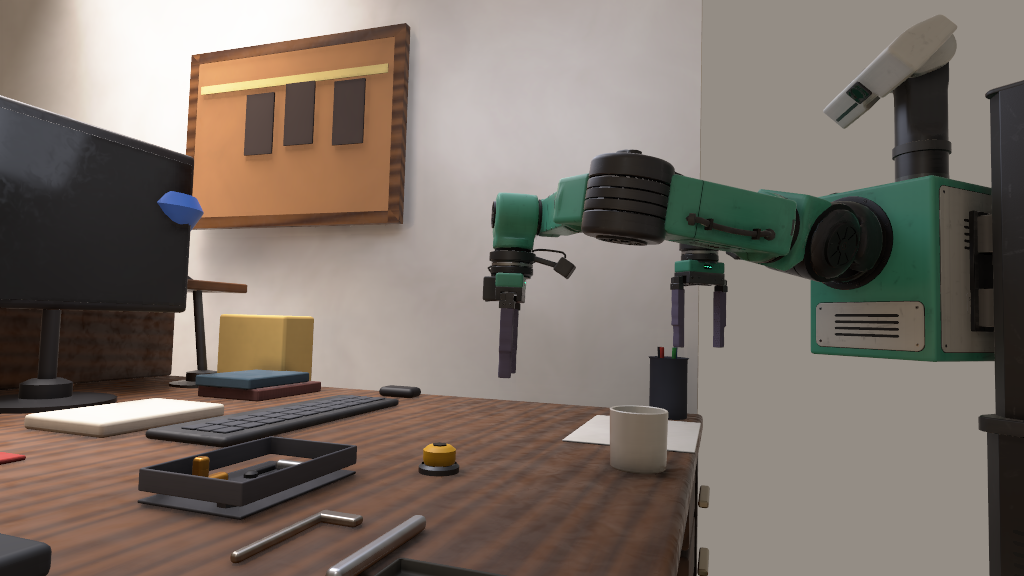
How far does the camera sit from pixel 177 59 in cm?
241.7

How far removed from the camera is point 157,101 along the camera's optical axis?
8.001 ft

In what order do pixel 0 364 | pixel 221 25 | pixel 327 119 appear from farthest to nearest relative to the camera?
pixel 221 25 > pixel 327 119 > pixel 0 364

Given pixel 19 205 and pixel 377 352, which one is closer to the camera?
pixel 19 205

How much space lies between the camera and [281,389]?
162.7cm

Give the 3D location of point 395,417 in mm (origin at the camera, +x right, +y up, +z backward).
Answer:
(-262, -291, -1365)

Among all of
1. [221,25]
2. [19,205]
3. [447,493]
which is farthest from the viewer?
[221,25]

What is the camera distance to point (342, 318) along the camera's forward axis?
2097 millimetres

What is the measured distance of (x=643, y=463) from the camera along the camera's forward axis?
907mm

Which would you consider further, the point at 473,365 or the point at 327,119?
the point at 327,119

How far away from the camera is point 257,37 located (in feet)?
7.521

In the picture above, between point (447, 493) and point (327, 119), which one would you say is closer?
point (447, 493)

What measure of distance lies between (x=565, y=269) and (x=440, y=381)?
1.166 metres

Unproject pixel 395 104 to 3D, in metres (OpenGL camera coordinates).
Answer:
(-0.381, 0.601, -1.989)

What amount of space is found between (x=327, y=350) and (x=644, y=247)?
44.52 inches

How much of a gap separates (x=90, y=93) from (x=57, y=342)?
1.652 meters

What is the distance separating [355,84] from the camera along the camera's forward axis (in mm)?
2039

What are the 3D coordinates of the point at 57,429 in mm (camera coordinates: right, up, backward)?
(-812, -253, -1085)

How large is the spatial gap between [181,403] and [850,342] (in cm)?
126.4

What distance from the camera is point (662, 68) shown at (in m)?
1.791

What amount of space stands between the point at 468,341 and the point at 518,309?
1007 mm

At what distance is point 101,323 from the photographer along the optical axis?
1889 mm

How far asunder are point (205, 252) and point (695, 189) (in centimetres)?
216.2
